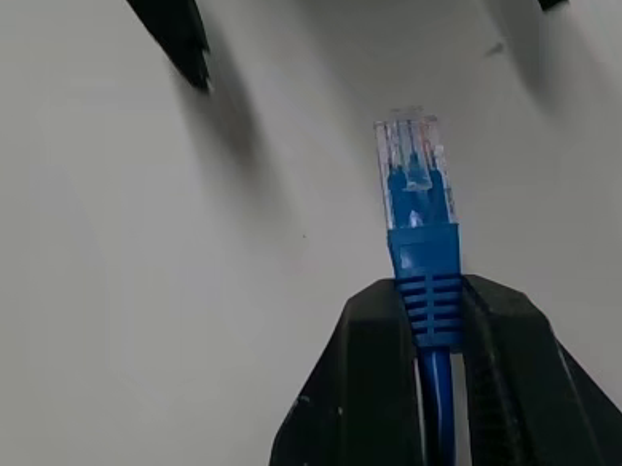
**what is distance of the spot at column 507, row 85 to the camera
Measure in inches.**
6.0 in

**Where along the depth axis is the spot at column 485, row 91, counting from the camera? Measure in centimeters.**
15.1 cm

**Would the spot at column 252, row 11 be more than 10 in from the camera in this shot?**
nope

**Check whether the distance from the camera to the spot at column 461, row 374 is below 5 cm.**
nope

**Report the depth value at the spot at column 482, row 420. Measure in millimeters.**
74 mm

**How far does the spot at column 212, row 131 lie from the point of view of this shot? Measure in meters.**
0.150 m

